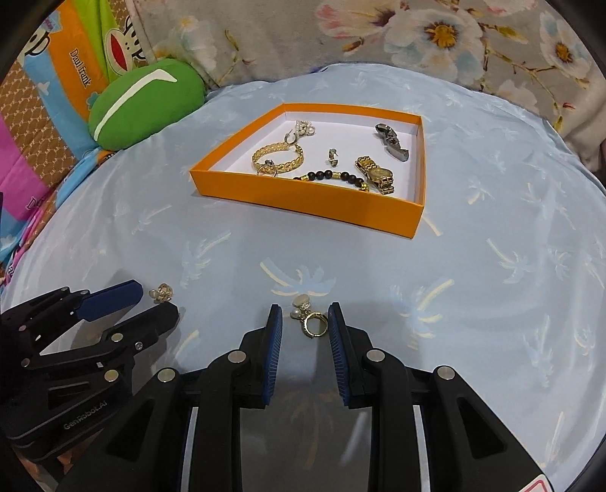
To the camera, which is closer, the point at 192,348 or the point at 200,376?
the point at 200,376

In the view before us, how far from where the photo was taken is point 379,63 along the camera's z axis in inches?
14.57

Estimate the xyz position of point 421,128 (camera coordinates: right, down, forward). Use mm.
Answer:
(140, -151, 225)

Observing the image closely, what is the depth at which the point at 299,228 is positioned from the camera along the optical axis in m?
0.177

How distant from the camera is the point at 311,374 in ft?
0.366

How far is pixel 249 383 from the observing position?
0.068 metres

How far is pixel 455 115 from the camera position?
0.284 meters

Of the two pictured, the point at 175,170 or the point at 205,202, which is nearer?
the point at 205,202

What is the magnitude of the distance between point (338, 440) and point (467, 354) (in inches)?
3.39

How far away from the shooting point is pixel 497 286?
0.410 ft

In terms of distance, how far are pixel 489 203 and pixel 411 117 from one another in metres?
0.157

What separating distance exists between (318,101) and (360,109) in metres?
0.129

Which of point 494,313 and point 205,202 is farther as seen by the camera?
point 205,202

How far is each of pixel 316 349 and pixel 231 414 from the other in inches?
2.89

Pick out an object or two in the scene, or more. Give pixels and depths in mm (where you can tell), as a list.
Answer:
- gold watch (376, 175): 192 mm
- black bead bracelet (333, 175)
- gold chain bracelet (278, 157)
- orange box (303, 199): 172 mm

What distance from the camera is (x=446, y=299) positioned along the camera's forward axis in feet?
0.417

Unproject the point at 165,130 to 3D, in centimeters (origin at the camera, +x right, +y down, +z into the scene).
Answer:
(-32.0, -28.6, 41.7)

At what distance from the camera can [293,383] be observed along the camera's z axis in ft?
0.358
